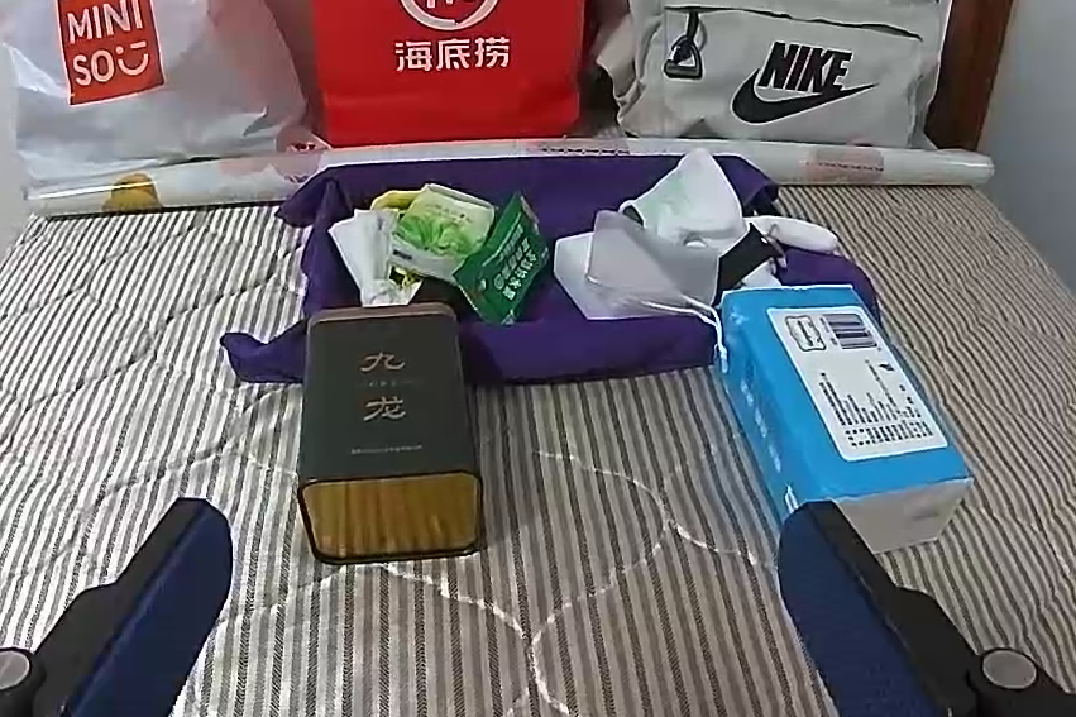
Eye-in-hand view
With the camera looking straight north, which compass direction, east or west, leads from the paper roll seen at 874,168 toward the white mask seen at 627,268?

west

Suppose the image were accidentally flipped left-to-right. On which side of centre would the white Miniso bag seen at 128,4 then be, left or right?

right

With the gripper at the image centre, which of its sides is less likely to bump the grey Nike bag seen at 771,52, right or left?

left

